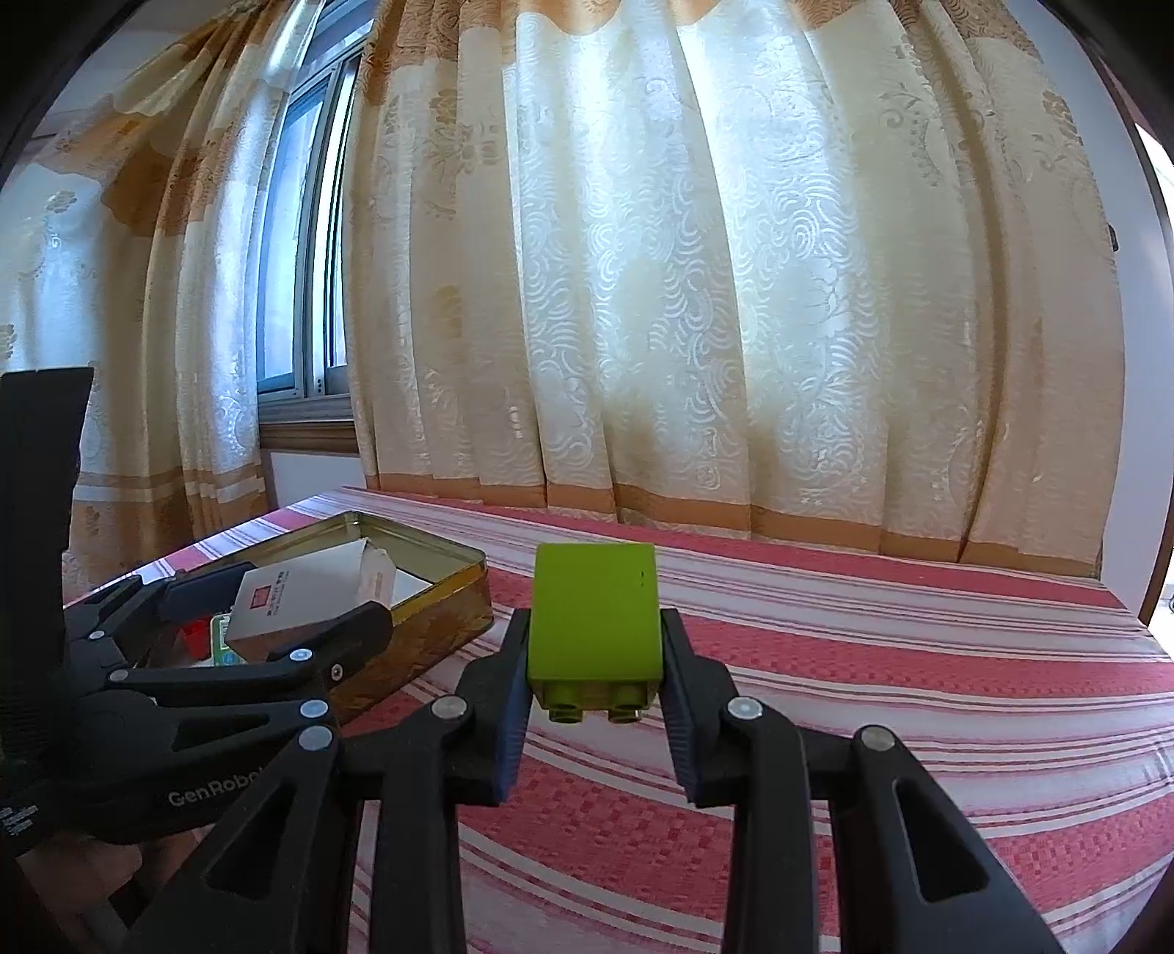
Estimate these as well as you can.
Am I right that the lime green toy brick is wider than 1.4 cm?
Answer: yes
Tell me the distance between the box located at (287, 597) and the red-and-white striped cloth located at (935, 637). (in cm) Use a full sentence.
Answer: The 3D distance between the box located at (287, 597) and the red-and-white striped cloth located at (935, 637) comes to 41.9 cm.
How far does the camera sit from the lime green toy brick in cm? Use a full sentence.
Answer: The estimated depth of the lime green toy brick from the camera is 10.0 cm.
